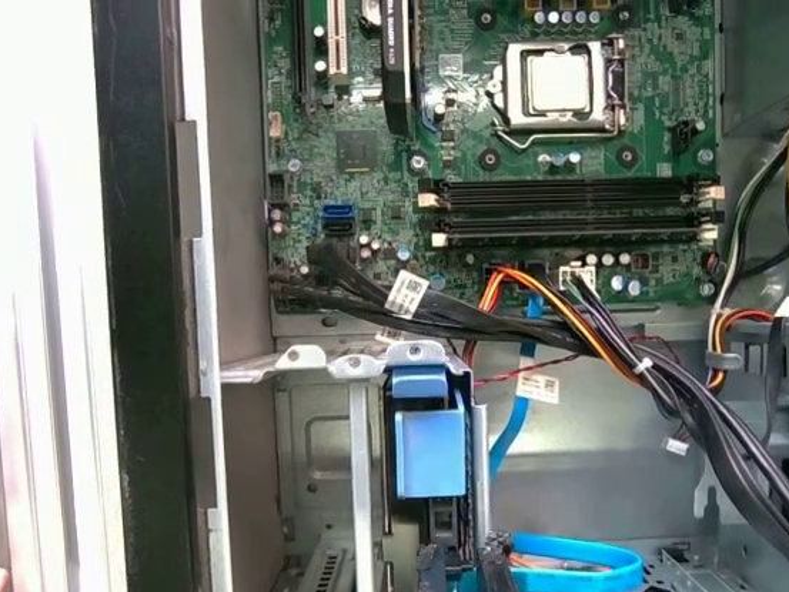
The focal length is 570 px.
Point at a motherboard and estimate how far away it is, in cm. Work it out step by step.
Pixel: (454, 139)
Opposite edges: (267, 152), (715, 152)
Apparent size = 715 − 267 = 448 px
Real size ≈ 24.3 cm
Distance = focal length × real size / apparent size = 570 × 24.3 / 448 = 30.9 cm
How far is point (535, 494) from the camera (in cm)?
33.4
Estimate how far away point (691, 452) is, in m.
0.336
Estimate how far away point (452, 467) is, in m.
0.172
